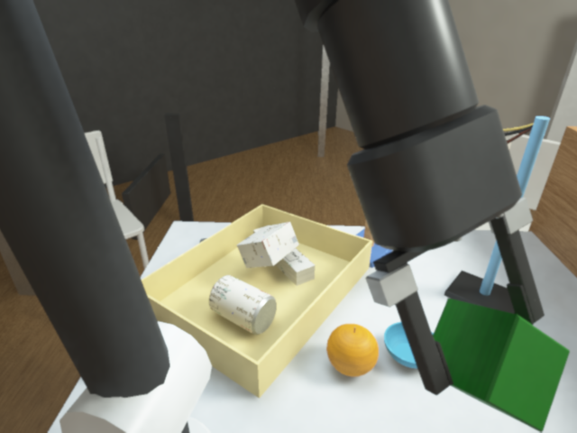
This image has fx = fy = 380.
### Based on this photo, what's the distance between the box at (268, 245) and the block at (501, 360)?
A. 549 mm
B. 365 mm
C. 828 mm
A. 549 mm

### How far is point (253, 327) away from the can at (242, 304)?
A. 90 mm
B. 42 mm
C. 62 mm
B. 42 mm

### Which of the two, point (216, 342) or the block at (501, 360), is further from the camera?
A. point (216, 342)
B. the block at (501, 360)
A. point (216, 342)

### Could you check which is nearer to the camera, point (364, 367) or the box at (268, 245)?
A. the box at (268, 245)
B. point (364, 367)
B. point (364, 367)

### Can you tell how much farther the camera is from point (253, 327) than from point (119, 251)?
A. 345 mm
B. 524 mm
A. 345 mm

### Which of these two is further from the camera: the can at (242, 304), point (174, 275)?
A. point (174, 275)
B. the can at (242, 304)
A. point (174, 275)

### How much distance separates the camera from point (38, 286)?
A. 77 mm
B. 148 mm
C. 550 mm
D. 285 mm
D. 285 mm

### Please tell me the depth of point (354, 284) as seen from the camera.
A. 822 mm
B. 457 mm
A. 822 mm

